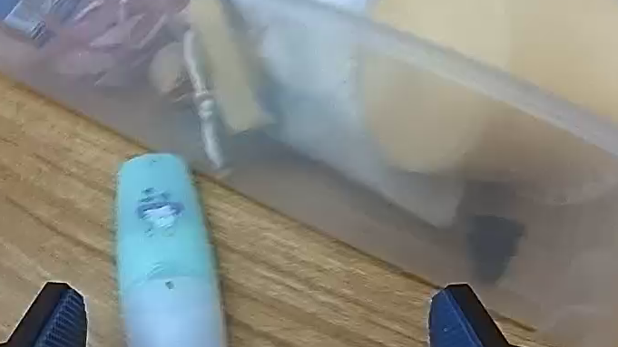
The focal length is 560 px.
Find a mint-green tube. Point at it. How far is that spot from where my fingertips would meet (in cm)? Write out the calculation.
Where the fingertips would meet: at (258, 306), depth ≈ 12.9 cm
Mint-green tube: at (169, 275), depth ≈ 13.2 cm
Forward = object depth - fingertip depth = 13.2 - 12.9 = 0.3 cm
Right of the fingertips ≈ -2.2 cm
Down from the fingertips ≈ -0.6 cm
Straight-line distance = √(forward² + right² + down²) = √(0.3² + (-2.2)² + (-0.6)²) = 2.3 cm
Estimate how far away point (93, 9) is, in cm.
13.9
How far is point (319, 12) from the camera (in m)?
0.102
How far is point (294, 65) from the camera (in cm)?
11.4
